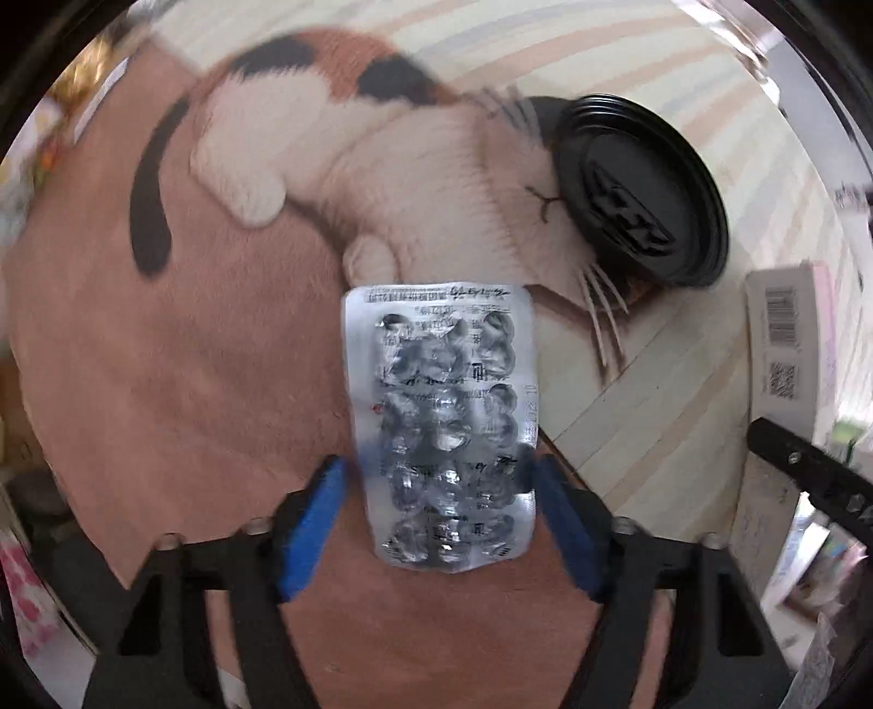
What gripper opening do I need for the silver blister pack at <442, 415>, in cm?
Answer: I'd estimate 6.2 centimetres.
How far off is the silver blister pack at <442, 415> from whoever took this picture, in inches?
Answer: Its depth is about 4.2 inches.
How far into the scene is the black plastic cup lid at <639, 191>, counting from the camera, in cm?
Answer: The camera is 11.0 centimetres from the black plastic cup lid at <639, 191>.
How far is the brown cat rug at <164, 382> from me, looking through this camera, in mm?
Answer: Estimated at 110 millimetres.
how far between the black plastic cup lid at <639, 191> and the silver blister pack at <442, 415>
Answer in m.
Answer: About 0.124 metres apart.
